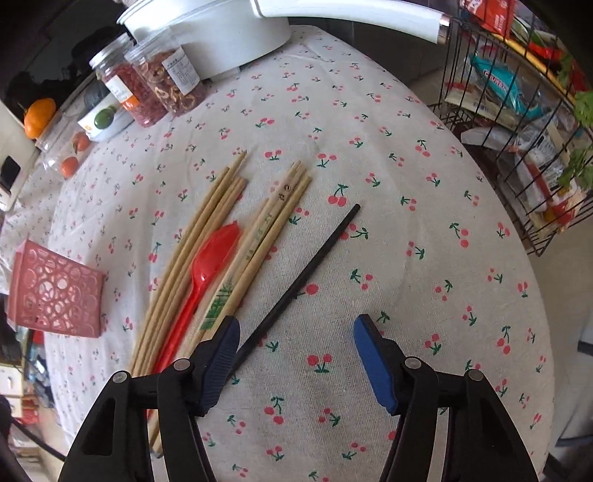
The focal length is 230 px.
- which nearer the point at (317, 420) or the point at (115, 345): the point at (317, 420)
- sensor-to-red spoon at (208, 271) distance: 0.139 m
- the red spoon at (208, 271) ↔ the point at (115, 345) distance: 0.124 m
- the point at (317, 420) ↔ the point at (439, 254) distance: 0.123 m
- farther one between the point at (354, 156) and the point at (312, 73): the point at (312, 73)
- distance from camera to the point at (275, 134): 0.174 m
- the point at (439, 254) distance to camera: 0.123 m
